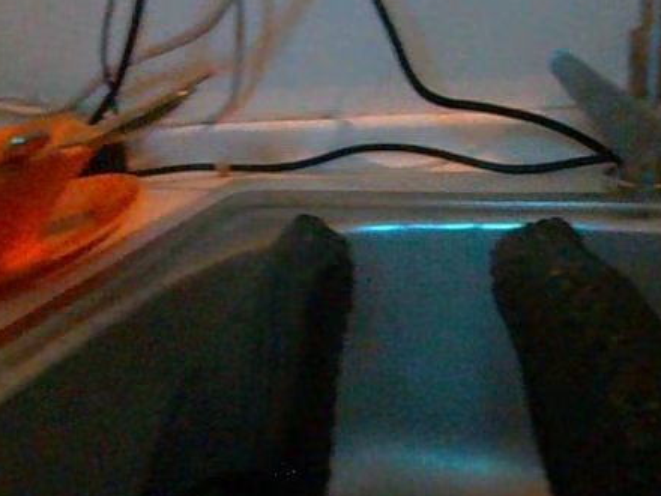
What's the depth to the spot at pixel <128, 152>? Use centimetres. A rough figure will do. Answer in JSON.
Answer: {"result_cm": 52}
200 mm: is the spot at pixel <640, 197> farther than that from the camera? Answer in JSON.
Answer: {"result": true}
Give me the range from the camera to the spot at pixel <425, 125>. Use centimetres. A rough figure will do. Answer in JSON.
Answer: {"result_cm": 41}
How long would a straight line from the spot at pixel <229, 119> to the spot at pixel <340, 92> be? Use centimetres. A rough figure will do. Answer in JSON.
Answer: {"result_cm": 10}
